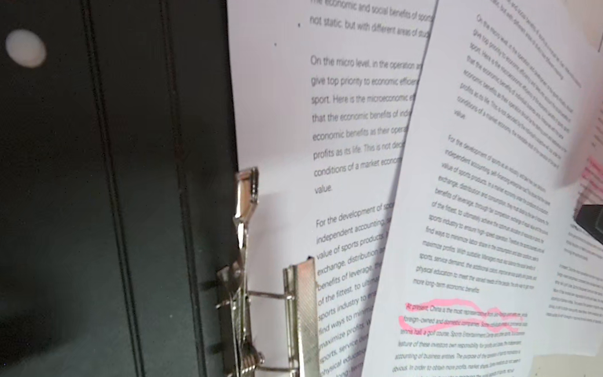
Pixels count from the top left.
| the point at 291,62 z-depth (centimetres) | 14.1 |
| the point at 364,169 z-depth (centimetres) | 17.0 |
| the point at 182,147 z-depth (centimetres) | 12.2 |
